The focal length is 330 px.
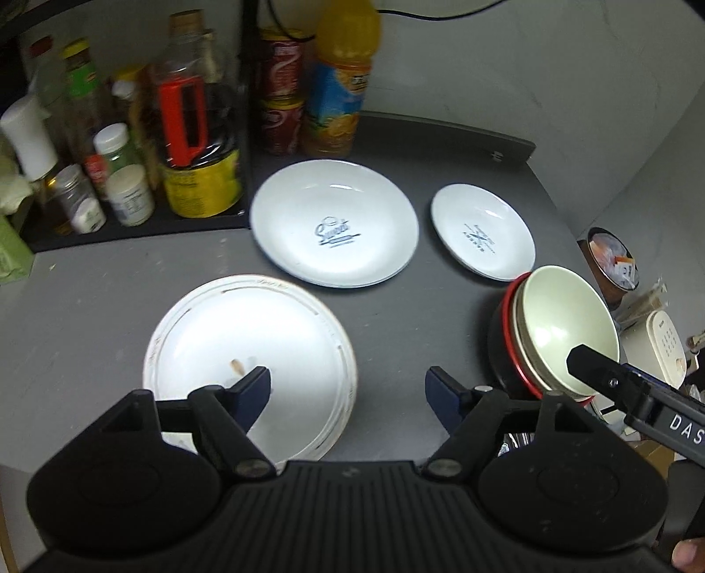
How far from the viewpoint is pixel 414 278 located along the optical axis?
38.5 cm

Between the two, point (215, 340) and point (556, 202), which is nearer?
point (215, 340)

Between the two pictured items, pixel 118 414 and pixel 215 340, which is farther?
pixel 215 340

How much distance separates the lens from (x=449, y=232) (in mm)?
423

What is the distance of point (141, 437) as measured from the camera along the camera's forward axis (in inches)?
2.39

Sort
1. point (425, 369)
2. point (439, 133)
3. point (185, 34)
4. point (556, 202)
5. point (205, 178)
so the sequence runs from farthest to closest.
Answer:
point (556, 202) > point (439, 133) > point (425, 369) > point (205, 178) > point (185, 34)

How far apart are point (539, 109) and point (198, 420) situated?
71.1 centimetres

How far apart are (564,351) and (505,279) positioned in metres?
0.119

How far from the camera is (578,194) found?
29.93 inches

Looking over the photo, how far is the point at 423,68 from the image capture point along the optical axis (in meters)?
0.414

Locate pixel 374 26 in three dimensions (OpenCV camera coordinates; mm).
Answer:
(29, -310, 286)

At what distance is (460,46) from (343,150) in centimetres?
25.7

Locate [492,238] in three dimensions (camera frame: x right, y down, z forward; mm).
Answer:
(209, -81, 441)

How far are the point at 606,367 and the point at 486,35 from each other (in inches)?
19.84

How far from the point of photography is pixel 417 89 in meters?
0.450

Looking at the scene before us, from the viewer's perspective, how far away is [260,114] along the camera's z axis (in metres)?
0.392

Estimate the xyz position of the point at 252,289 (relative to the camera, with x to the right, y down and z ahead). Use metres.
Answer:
(-0.095, -0.004, 0.311)

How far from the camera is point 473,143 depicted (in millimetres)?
547

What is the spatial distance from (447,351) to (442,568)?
328 millimetres

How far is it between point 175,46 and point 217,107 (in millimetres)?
80

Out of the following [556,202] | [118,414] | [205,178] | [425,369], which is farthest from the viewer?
[556,202]

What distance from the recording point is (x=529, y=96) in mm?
463

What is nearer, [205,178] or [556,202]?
[205,178]
